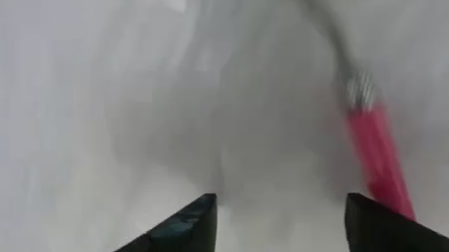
Lining up the fingers on the pink handle seen at (372,138) means moving them 2.5 centimeters to the right and 2.9 centimeters up.
